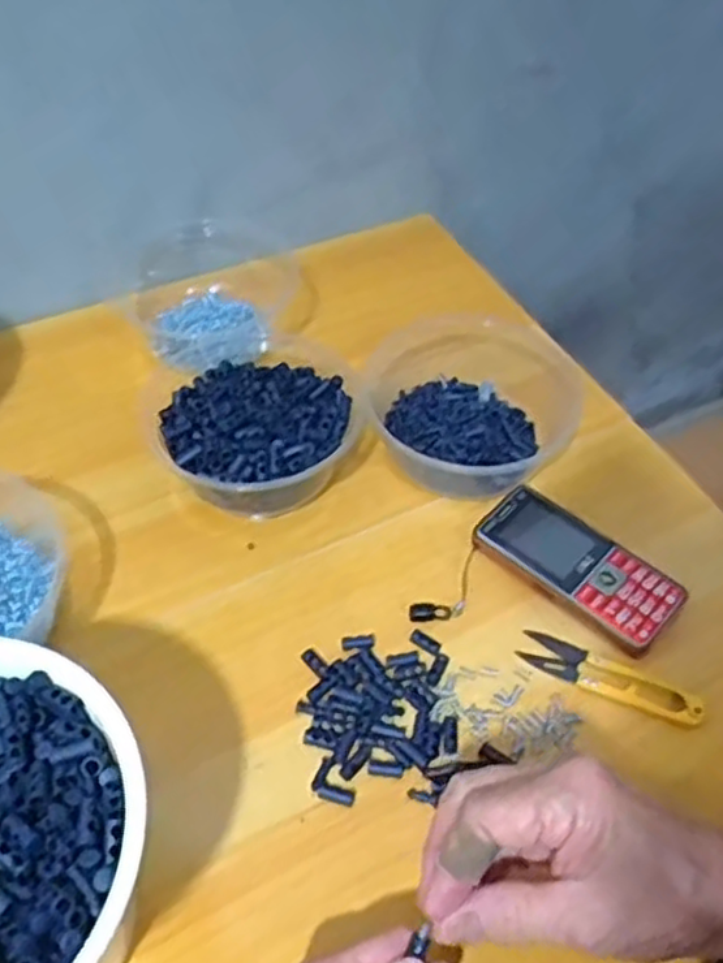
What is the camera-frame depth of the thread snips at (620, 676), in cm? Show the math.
Edge pixels: (518, 650), (699, 725)
Real size across the line of sight ≈ 11.1 cm
Size in pixels = √((699 − 518)² + (725 − 650)²) = 196 px
Focal length ≈ 850 px
Distance = focal length × real size / size in pixels = 850 × 11.1 / 196 = 48.1 cm
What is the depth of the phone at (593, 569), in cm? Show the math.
Edge pixels: (495, 505), (665, 626)
Real size across the line of sight ≈ 12.8 cm
Size in pixels = √((665 − 495)² + (626 − 505)²) = 209 px
Distance = focal length × real size / size in pixels = 850 × 12.8 / 209 = 52.1 cm
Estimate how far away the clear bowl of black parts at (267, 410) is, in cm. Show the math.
Edge pixels: (141, 422), (366, 422)
Real size across the line of sight ≈ 14.6 cm
Size in pixels = 366 − 141 = 225 px
Distance = focal length × real size / size in pixels = 850 × 14.6 / 225 = 55.2 cm
